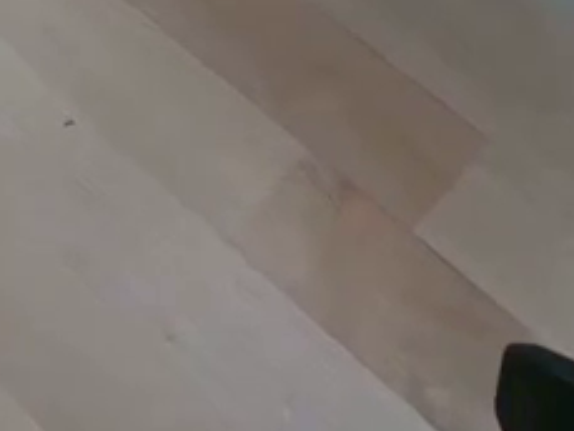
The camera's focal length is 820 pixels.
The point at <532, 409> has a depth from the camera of 10 cm.
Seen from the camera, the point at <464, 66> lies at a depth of 33 cm.
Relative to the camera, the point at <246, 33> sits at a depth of 33 cm.
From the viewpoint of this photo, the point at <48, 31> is 33 cm away.
